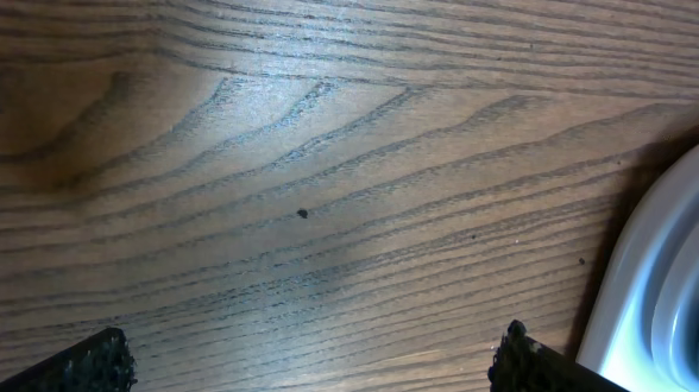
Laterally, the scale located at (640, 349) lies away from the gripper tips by 17 centimeters right.
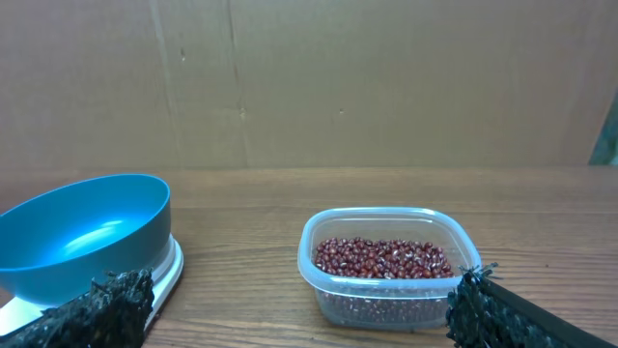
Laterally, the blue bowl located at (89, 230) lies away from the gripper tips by 26 centimeters left.
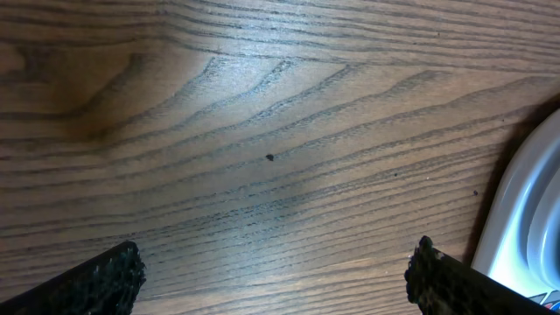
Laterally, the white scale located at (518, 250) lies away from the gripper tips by 17 centimeters right.
